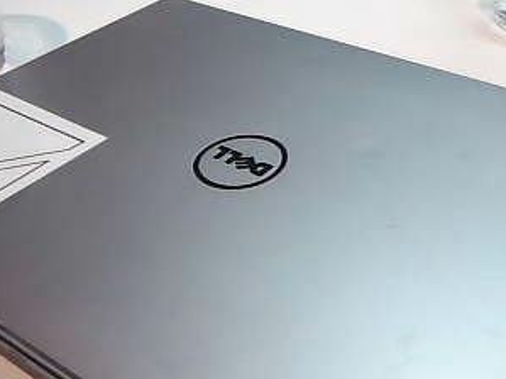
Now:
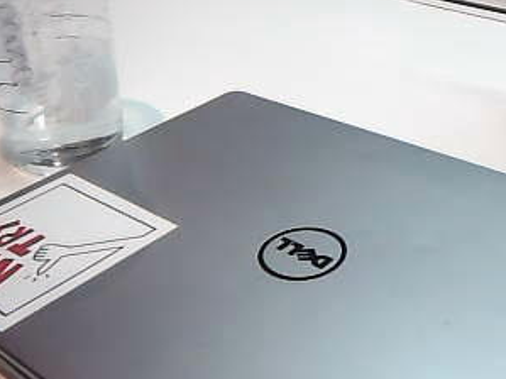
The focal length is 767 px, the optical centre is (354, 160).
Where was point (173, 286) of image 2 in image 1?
[102, 200]
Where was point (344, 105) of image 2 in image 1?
[289, 11]
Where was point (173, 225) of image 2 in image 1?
[102, 137]
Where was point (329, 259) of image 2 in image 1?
[268, 166]
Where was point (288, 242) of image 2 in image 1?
[225, 151]
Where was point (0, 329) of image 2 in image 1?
out of view
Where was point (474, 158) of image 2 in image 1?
[425, 60]
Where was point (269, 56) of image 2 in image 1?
out of view
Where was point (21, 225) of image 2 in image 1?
out of view
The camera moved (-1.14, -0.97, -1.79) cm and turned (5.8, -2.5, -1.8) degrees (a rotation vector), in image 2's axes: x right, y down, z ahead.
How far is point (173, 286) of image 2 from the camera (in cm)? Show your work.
In image 1: (102, 200)
Lens distortion: small
Without the rotation = (102, 200) rotated by (-5.8, 2.5, 1.8) degrees = (134, 270)
Disparity in x = 134 − 173 = -39 px
Pixels from centre = 134 − 354 = -220 px
Depth = (focal length × move right − pixels from centre × move ahead) ÷ disparity = (767 × (-1.14) − (-220) × (-1.79)) ÷ (-39) = (-874.38 − 393.8) ÷ (-39) = -1268.18 ÷ (-39) = 32.5 cm
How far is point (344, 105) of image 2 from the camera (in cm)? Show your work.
In image 1: (289, 11)
Lens distortion: small
Without the rotation = (289, 11) rotated by (-5.8, 2.5, 1.8) degrees = (327, 89)
Disparity in x = 327 − 344 = -17 px
Pixels from centre = 327 − 354 = -27 px
Depth = (focal length × move right − pixels from centre × move ahead) ÷ disparity = (767 × (-1.14) − (-27) × (-1.79)) ÷ (-17) = (-874.38 − 48.33) ÷ (-17) = -922.71 ÷ (-17) = 54.3 cm
